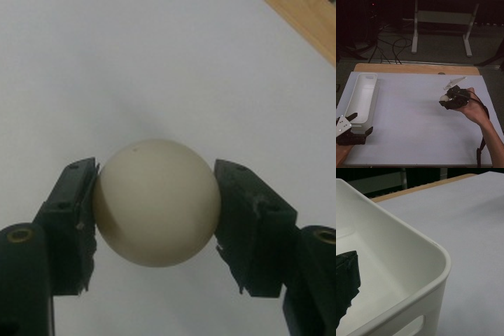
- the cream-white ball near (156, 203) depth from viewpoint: 8.1 centimeters.
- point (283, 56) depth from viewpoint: 33.2 centimeters.
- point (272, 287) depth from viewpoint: 8.2 centimeters.
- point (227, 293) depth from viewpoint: 24.0 centimeters.
